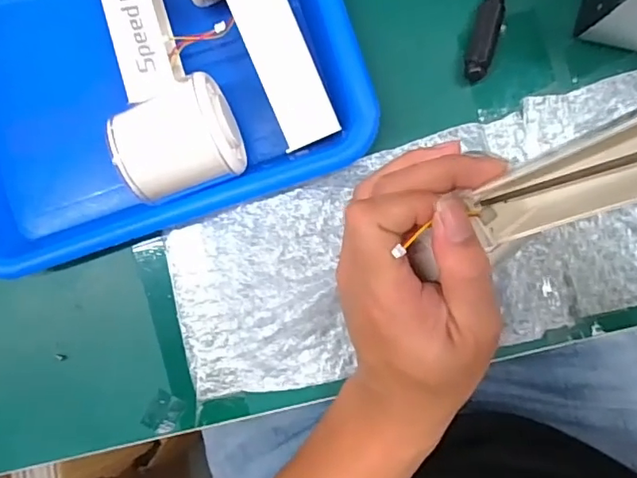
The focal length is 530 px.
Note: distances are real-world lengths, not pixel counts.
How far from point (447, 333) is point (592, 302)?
119 mm

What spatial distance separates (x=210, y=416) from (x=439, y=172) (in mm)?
202

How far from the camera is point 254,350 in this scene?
313 mm

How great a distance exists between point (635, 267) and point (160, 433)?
288 millimetres

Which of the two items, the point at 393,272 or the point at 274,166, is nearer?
the point at 393,272

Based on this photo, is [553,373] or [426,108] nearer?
[426,108]

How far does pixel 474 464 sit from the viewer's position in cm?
38.3

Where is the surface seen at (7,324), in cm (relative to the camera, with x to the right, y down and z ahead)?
(-19.9, 5.5, 32.9)

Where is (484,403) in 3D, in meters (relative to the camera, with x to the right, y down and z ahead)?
(0.133, 0.133, 0.449)

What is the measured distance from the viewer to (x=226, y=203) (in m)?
0.300

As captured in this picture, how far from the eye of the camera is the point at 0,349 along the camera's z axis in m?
0.331

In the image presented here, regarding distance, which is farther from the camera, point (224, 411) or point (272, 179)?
point (224, 411)

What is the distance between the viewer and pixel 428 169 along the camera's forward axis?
239 mm

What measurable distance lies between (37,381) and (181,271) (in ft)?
0.382

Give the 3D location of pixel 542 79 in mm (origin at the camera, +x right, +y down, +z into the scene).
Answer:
(126, -91, 306)

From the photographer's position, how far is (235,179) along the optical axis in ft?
0.957

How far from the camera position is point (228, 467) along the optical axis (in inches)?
18.84

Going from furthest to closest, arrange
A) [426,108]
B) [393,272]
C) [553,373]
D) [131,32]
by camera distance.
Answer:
[553,373]
[426,108]
[131,32]
[393,272]

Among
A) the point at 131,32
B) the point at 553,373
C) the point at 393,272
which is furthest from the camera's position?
the point at 553,373

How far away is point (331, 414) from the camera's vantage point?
29.7cm

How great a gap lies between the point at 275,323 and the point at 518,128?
17.7 centimetres

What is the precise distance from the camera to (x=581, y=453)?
0.390 m

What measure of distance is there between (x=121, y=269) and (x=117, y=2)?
0.158 m
